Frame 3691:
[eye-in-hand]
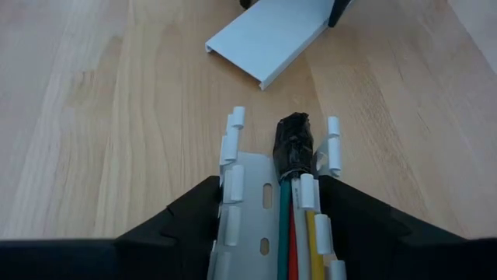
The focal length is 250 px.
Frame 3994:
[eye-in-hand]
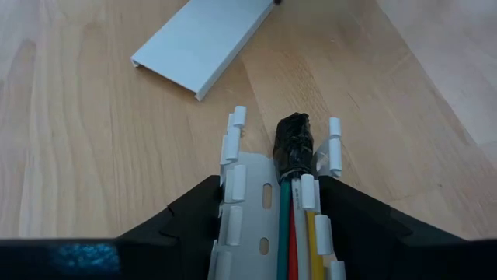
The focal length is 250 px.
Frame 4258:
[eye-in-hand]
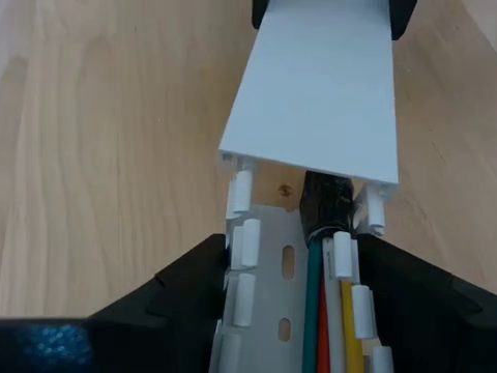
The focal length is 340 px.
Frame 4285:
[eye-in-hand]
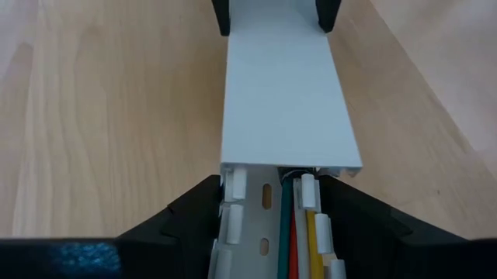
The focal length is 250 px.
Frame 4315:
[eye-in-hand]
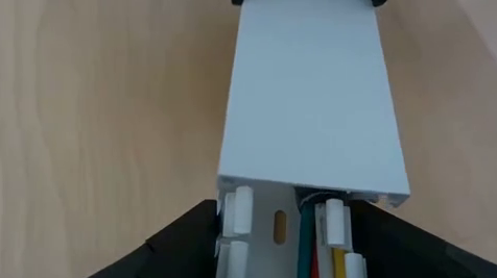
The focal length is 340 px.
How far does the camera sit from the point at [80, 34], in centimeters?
15.8
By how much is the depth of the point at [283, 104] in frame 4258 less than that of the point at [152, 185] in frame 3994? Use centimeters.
2.2
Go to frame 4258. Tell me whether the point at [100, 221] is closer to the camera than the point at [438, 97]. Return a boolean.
true
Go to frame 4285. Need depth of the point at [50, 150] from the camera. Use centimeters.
12.6
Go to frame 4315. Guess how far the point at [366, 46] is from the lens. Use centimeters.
11.6
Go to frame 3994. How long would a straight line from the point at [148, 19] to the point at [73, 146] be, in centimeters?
9.7
